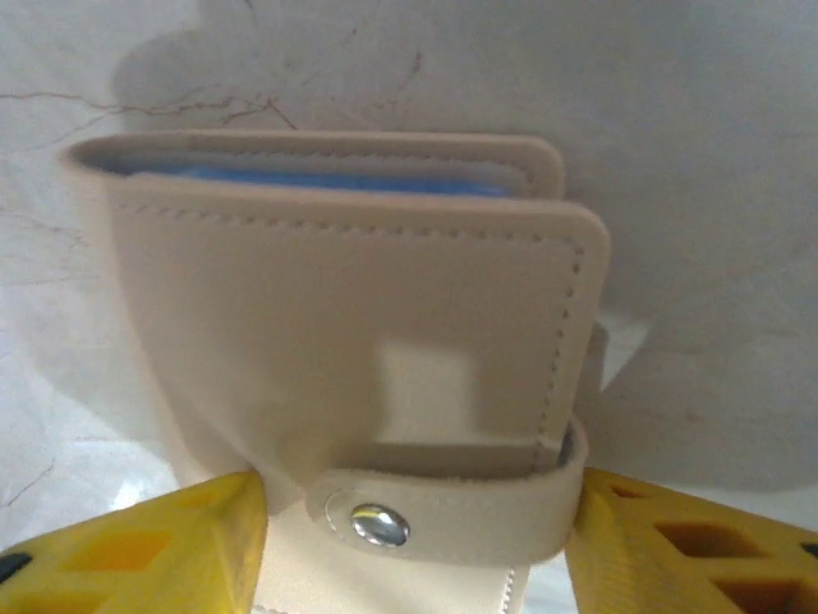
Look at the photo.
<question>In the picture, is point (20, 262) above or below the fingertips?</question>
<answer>above</answer>
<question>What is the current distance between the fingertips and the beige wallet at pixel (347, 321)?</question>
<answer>4.4 cm</answer>
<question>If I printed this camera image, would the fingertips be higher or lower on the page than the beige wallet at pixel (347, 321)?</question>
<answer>lower</answer>
